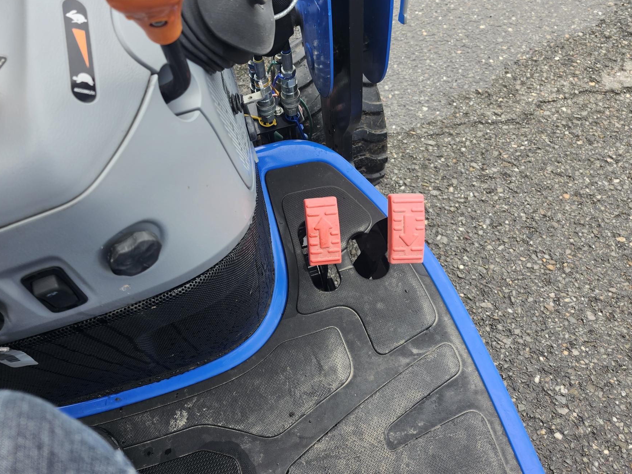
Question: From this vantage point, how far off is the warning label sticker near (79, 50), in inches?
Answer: around 21.1 in

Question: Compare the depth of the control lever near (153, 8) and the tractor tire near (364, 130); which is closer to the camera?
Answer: the control lever

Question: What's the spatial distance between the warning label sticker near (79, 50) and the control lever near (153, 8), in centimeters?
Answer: around 13.6 cm

